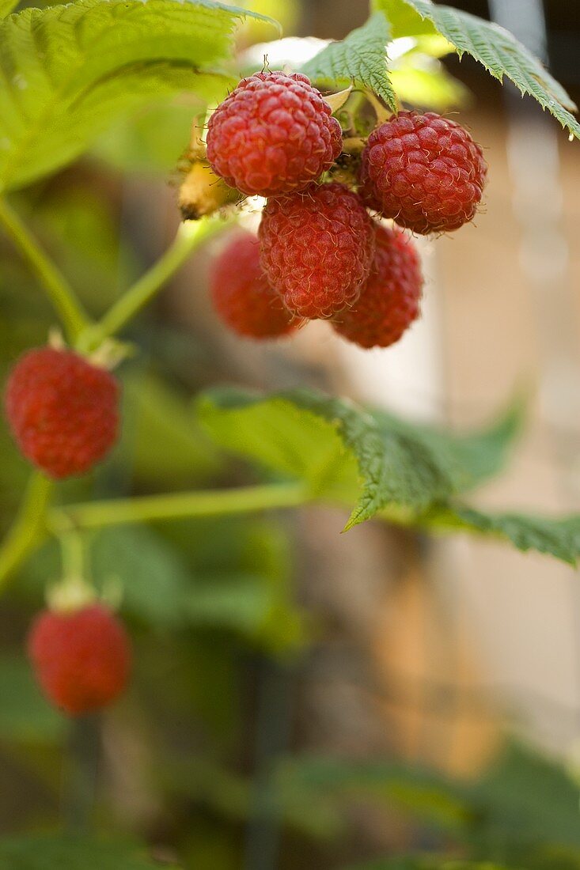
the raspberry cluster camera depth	0.198 meters.
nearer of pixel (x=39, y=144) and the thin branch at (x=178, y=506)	Pixel (x=39, y=144).
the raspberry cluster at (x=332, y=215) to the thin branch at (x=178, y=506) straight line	0.122 meters.
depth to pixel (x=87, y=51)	0.221 meters.
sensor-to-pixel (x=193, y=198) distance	0.227 meters.
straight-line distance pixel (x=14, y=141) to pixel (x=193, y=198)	0.037 meters.
